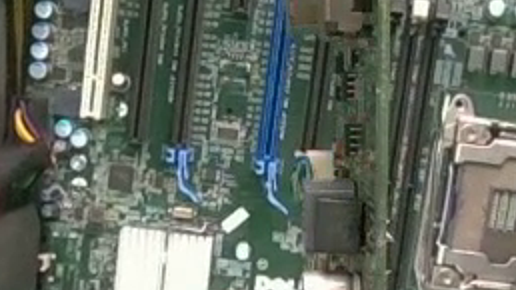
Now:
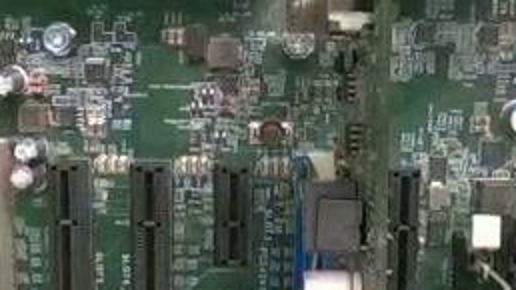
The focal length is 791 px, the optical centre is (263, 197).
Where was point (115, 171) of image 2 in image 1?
out of view
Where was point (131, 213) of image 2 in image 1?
out of view
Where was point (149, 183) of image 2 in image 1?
out of view
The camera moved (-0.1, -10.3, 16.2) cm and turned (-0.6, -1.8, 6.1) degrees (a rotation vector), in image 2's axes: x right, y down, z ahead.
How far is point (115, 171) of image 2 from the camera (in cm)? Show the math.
Same point in image 1: out of view, so can't triangulate
Estimated depth ≈ 19.9 cm
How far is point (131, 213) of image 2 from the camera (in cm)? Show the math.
Same point in image 1: out of view, so can't triangulate
Estimated depth ≈ 19.8 cm
